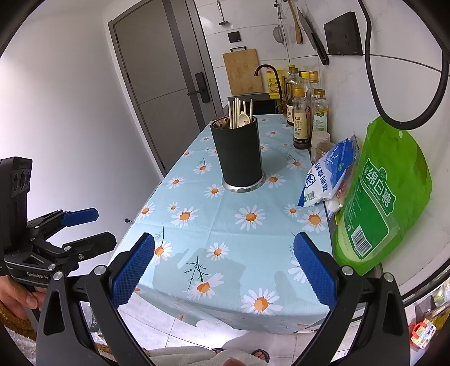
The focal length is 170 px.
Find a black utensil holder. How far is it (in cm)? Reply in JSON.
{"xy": [238, 146], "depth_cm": 35.9}
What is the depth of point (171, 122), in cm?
157.8
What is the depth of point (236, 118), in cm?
40.5
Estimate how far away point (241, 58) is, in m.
1.032
